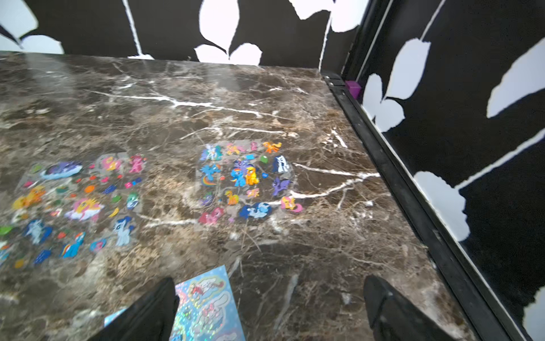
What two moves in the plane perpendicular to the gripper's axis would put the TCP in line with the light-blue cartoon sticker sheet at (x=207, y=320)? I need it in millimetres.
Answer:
left 47; down 66
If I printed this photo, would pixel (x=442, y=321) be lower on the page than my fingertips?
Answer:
yes
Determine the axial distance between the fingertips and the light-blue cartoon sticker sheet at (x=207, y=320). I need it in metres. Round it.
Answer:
0.02
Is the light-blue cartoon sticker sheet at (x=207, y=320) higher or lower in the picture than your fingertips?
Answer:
lower
